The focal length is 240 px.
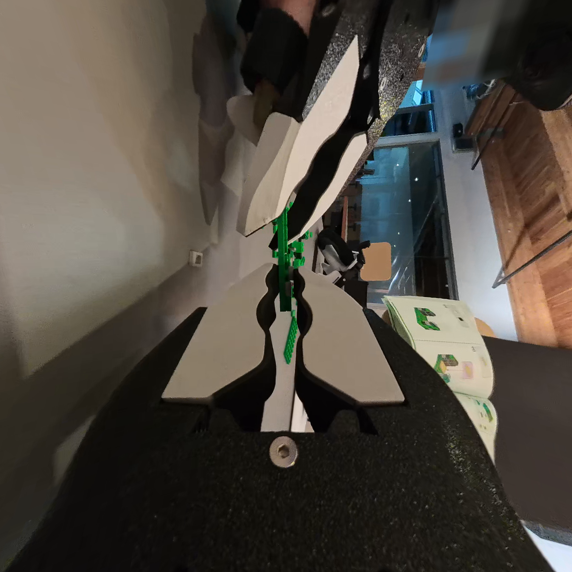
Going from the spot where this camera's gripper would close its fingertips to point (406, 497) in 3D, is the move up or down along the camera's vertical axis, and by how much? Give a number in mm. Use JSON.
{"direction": "down", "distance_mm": 48}

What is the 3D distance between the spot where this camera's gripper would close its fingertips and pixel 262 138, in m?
0.068

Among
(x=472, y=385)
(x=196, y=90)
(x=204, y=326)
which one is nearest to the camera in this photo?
(x=204, y=326)

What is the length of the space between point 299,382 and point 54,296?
7.7cm

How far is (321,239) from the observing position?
1.789 feet

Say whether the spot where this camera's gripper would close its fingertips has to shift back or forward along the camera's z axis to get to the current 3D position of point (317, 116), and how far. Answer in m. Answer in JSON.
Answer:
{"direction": "back", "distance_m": 0.040}

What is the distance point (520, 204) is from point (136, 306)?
18.441 feet

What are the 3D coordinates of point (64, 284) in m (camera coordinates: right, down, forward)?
(-0.067, 0.000, 0.073)

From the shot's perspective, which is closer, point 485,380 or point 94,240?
point 94,240

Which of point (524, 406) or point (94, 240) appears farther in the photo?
point (524, 406)

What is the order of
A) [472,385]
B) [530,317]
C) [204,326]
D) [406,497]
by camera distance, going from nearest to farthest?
[406,497] → [204,326] → [472,385] → [530,317]

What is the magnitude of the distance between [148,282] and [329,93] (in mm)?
112

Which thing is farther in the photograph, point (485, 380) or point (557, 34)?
point (485, 380)

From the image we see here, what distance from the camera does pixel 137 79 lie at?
3.65 inches

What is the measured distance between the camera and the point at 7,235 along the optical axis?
6.0 cm

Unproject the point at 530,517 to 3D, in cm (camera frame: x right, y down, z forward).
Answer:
(37.7, 35.8, 37.1)

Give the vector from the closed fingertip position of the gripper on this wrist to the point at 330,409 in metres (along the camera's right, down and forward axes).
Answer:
(0.013, 0.045, -0.075)

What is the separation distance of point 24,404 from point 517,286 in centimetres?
482.4

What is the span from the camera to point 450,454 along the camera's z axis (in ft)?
0.174

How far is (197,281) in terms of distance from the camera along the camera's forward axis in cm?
13.5

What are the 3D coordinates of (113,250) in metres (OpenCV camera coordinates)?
(-0.063, -0.013, 0.087)

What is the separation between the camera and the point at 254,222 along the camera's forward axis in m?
0.120

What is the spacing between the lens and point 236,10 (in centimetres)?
16.2

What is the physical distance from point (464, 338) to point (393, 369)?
1.593ft

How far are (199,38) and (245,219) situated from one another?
10.0 cm

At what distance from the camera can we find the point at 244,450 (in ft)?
0.162

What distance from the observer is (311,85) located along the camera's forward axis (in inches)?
3.62
